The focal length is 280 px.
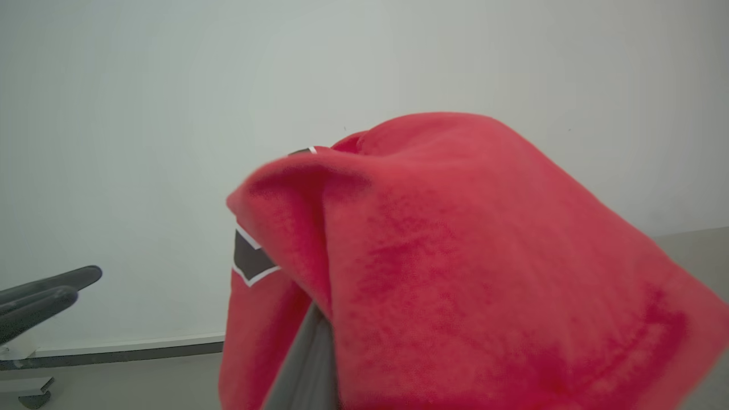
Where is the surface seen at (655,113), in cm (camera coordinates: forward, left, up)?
(64.5, -72.1, 28.0)

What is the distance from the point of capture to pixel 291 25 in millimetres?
543

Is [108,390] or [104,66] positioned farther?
[108,390]

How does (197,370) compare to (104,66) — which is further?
(197,370)

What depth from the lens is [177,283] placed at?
0.719 metres

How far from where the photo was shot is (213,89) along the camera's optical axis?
573 mm

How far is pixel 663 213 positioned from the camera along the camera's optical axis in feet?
2.440

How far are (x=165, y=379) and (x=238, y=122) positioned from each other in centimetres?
70.5

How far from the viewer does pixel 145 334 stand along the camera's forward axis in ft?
2.510

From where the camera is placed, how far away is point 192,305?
74.5cm

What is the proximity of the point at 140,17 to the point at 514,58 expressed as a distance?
76.3cm

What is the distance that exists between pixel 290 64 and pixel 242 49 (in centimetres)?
9.7

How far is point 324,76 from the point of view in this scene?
1.903 feet

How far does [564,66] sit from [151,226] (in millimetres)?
1024

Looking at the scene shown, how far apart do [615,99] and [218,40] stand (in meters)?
0.891

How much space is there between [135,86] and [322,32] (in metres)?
0.403

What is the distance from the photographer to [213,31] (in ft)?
1.759

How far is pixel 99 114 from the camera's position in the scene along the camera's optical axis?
0.571 metres

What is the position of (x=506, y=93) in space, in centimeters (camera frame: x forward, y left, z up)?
(61.1, -31.7, 29.8)

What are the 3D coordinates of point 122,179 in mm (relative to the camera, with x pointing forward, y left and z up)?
(620, 552, 108)

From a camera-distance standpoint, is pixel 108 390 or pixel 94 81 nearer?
pixel 94 81
